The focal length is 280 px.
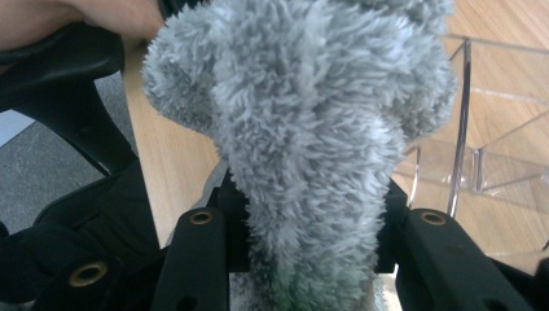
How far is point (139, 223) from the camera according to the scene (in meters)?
0.34

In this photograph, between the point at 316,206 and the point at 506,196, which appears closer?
the point at 316,206

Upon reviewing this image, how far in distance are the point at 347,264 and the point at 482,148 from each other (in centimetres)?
26.2

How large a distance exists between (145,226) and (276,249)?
312 millimetres

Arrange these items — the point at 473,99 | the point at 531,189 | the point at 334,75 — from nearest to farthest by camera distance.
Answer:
the point at 334,75 → the point at 531,189 → the point at 473,99

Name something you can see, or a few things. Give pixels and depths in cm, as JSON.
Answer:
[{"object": "fluffy grey cloth", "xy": [304, 130], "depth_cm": 6.2}]

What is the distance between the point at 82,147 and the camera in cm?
42.8

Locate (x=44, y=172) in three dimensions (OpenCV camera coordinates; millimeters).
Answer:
(-782, 61, 953)

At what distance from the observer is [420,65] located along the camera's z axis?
0.06 metres

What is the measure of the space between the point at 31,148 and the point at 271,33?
49.66 inches

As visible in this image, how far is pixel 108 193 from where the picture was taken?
0.36 meters

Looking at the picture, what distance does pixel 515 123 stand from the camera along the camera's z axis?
269mm

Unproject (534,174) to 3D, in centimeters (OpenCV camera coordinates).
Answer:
(23.3, 1.7, 25.1)

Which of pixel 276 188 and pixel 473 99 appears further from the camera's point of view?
pixel 473 99

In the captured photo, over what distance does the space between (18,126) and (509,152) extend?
4.429 feet

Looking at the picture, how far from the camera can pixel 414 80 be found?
6.1 centimetres

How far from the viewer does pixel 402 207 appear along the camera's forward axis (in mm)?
75

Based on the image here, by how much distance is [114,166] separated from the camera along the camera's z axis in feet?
1.62
